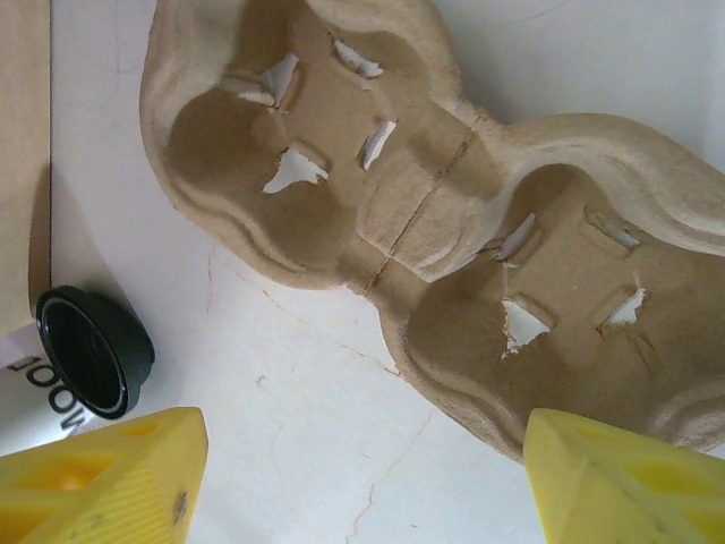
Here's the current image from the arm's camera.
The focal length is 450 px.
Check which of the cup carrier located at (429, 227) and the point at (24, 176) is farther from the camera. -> the point at (24, 176)
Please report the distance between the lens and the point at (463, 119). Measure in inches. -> 4.8 in
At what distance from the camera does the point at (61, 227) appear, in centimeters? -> 27.0 cm
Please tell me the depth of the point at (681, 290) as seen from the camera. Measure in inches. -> 5.8 in
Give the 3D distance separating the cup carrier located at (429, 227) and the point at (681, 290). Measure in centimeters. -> 8.9 cm
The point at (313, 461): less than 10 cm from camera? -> no
